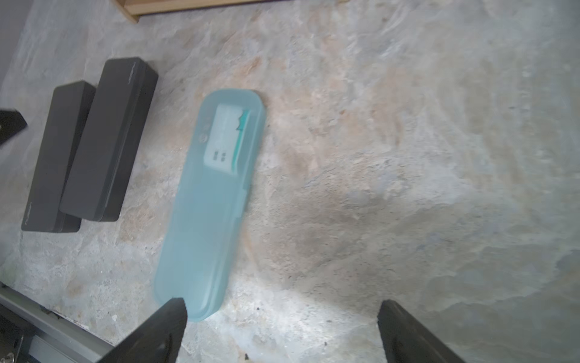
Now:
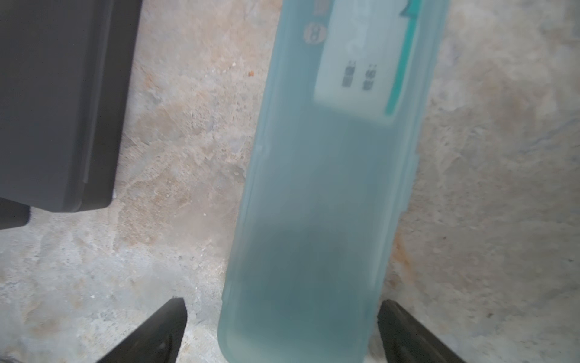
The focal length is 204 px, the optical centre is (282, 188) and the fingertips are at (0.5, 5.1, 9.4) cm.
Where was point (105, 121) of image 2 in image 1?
[119, 177]
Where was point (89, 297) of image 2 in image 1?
[99, 272]
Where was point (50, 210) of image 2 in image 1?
[88, 220]
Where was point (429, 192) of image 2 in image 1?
[262, 209]
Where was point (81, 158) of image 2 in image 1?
[105, 194]
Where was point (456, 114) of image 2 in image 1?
[274, 170]
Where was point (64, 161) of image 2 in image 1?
[98, 196]
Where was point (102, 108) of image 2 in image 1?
[119, 171]
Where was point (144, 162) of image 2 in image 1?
[136, 197]
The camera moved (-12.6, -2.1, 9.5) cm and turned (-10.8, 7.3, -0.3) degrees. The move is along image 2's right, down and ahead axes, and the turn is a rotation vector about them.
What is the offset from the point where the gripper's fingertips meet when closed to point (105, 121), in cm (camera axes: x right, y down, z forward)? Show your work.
Match in image 1: (119, 177)
Lens distortion: small
With the camera's turn undone = (119, 177) rotated by (10.8, -7.3, 0.3) degrees = (65, 132)
Parallax in x = 65 - 105 = -40 px
Pixels from centre = 65 - 282 = -217 px
Depth = (focal length * move right - pixels from centre * move ahead) / parallax = (204 * (-12.6) - (-217) * 9.5) / (-40) = (-2570.4 - (-2061.5)) / (-40) = -508.9 / (-40) = 12.7 cm
Right of the camera ≈ -11.0 cm
Down from the camera ≈ -4.0 cm
Offset = (right, down, depth) - fingertips = (-11.0, -4.0, 12.7) - (0.5, 5.1, 9.4) = (-11.5, -9.1, 3.3) cm
Between the fingers? no
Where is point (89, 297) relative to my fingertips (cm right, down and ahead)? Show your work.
Match in image 1: (99, 272)
Lens distortion: small
With the camera's turn undone = (99, 272) rotated by (10.8, -7.3, 0.3) degrees = (59, 237)
Parallax in y = 237 - 297 = -60 px
Pixels from centre = 237 - 188 = 49 px
Depth = (focal length * move down - pixels from centre * move ahead) / parallax = (204 * (-2.1) - 49 * 9.5) / (-60) = (-428.4 - 465.5) / (-60) = -893.9 / (-60) = 14.9 cm
Right of the camera ≈ -14.2 cm
Down from the camera ≈ 7.4 cm
Offset = (right, down, depth) - fingertips = (-14.2, 7.4, 14.9) - (0.5, 5.1, 9.4) = (-14.7, 2.3, 5.5) cm
Between the fingers? no
